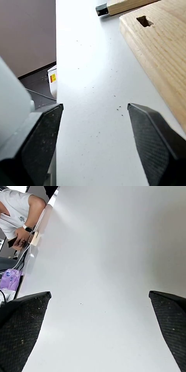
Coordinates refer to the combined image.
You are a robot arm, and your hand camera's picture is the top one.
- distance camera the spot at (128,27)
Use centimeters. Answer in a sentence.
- The spot at (128,27) has a depth from the camera of 20.5 centimeters.
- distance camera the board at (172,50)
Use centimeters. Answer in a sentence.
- The board at (172,50) has a depth from the camera of 14.0 centimeters.
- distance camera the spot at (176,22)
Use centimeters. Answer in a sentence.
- The spot at (176,22) has a depth from the camera of 16.6 centimeters.
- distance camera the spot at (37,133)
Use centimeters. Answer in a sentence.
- The spot at (37,133) has a depth from the camera of 6.2 centimeters.
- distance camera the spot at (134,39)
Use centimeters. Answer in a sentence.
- The spot at (134,39) has a depth from the camera of 17.9 centimeters.
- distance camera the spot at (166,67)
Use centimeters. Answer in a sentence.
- The spot at (166,67) has a depth from the camera of 12.9 centimeters.
